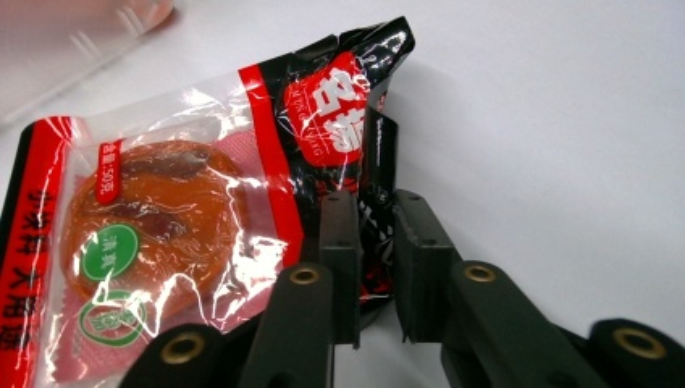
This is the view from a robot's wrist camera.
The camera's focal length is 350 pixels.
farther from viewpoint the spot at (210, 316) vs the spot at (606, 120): The spot at (606, 120)
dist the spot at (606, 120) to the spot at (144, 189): 167mm
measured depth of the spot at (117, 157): 119mm
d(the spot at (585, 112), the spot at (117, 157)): 174mm
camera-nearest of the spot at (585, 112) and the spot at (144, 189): The spot at (144, 189)
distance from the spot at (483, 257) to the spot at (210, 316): 83mm
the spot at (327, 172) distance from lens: 112mm
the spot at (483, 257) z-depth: 111mm
